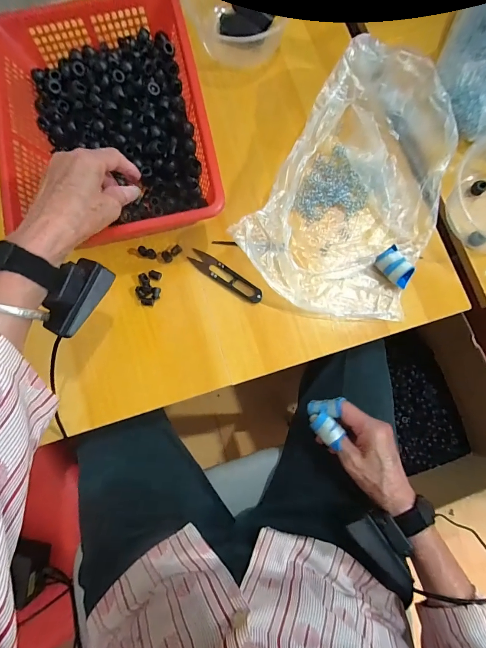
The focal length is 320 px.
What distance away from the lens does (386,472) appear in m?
0.328

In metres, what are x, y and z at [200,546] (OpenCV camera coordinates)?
(-0.048, 0.249, 0.357)

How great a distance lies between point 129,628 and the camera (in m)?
0.309

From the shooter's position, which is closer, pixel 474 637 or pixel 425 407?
pixel 474 637

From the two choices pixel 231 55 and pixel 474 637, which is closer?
pixel 474 637

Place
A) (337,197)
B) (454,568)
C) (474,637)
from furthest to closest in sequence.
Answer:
(337,197), (454,568), (474,637)

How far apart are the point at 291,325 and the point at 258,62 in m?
0.367

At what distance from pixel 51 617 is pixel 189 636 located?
0.439 meters

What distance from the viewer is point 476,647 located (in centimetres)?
26.9

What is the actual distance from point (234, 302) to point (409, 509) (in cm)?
28.1

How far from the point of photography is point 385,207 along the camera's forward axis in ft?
1.274

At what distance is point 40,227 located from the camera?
0.252m

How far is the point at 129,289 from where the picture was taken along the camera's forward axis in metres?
0.387

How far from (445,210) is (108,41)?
1.554 ft

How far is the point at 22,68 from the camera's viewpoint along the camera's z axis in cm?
38.9

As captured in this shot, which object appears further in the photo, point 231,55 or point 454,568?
point 231,55

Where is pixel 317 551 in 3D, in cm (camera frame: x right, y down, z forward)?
(8.2, 25.0, 35.1)

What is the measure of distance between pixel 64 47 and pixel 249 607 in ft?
2.138

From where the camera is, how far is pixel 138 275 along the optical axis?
387 millimetres

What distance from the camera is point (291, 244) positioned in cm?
37.8

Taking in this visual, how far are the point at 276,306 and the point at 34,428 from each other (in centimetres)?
26.4

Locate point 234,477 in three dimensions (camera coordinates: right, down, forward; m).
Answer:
(-0.012, 0.228, 0.473)

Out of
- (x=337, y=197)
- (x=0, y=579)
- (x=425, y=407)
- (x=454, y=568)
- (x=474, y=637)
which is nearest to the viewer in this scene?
(x=0, y=579)
